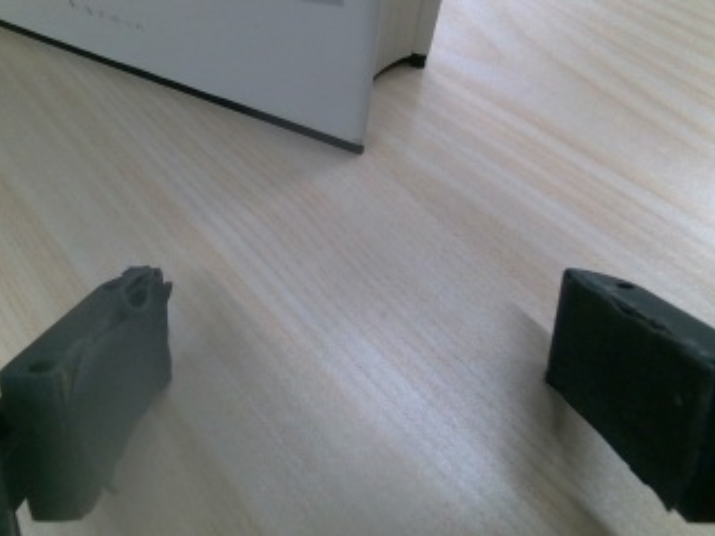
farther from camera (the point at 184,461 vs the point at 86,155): The point at 86,155
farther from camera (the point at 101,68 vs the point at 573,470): The point at 101,68
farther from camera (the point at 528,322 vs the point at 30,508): The point at 528,322
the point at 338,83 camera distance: 12.1 centimeters
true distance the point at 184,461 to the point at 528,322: 7.9 centimeters
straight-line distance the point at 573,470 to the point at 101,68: 16.4 centimeters
